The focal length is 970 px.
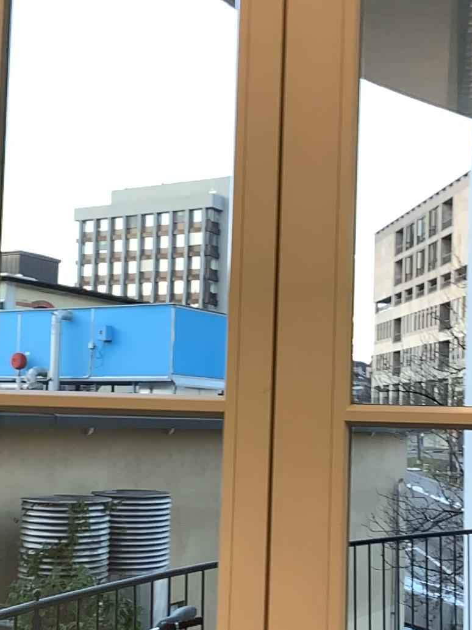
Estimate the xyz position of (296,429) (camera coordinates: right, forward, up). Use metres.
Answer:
(0.08, 1.30, -0.15)

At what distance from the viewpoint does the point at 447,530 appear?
2667 mm

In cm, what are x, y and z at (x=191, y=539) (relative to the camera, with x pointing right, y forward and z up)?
(-16, 351, -81)

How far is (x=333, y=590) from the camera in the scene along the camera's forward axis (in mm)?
1284

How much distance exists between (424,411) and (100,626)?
1.77 meters

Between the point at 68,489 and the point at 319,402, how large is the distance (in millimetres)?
1384

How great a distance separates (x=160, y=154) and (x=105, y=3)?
24.4 inches

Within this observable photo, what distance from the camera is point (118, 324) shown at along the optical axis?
113 inches

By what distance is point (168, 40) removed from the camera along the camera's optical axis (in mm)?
3287

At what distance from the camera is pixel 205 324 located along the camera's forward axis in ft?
11.4

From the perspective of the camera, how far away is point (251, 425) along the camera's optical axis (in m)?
1.31

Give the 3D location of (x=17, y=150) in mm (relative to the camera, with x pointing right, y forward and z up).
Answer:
(-494, 2253, 372)

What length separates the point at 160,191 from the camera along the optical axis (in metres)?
3.23

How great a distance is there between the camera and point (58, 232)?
2.47m

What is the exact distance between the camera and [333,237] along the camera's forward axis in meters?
1.32
